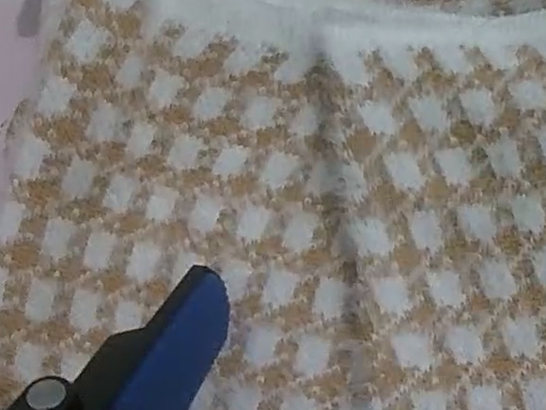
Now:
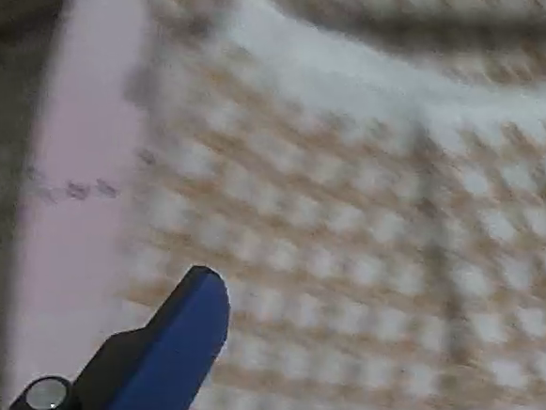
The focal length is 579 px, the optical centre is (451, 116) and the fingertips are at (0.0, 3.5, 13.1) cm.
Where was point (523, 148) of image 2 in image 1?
[438, 77]
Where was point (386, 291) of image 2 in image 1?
[274, 247]
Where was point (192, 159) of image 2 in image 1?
[51, 95]
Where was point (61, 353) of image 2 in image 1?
out of view
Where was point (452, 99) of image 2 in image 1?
[357, 18]
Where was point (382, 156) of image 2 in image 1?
[272, 86]
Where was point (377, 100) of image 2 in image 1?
[268, 19]
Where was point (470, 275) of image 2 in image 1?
[370, 230]
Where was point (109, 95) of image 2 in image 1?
[6, 30]
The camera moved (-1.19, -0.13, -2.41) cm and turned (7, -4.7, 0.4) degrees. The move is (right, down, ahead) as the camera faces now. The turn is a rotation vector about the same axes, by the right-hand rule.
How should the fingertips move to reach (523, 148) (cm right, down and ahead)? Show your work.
Same point in image 1: (438, 77)
Lens distortion: small
Corrected for the turn = (438, 77) rotated by (-7, 4.7, -0.4) degrees = (486, 148)
Disparity in x = 486 - 523 = -37 px
Pixels from centre = 486 - 451 = 35 px
Depth = (focal length × move right - pixels from centre × move ahead) / disparity = (579 × (-1.19) - 35 × (-2.41)) / (-37) = (-689.01 - (-84.35)) / (-37) = -604.66 / (-37) = 16.3 cm
Right of the camera = (x - centre x) × depth / focal length = (523 - 451) × 16.3 / 579 = 2.0 cm
Down from the camera = (y - centre y) × depth / focal length = (148 - 116) × 16.3 / 579 = 0.9 cm
From the fingertips = (right, down, depth) - fingertips = (2.0, 0.9, 16.3) - (0.0, 3.5, 13.1) = (2.0, -2.6, 3.2) cm
Between the fingers? no
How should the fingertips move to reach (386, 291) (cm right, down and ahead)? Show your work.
Same point in image 1: (274, 247)
Lens distortion: too large to triangulate
Depth ≈ 14.4 cm
Right of the camera ≈ -1.7 cm
Down from the camera ≈ 4.5 cm
From the fingertips = (right, down, depth) - fingertips = (-1.7, 4.5, 14.4) - (0.0, 3.5, 13.1) = (-1.7, 1.0, 1.3) cm
Between the fingers? maybe
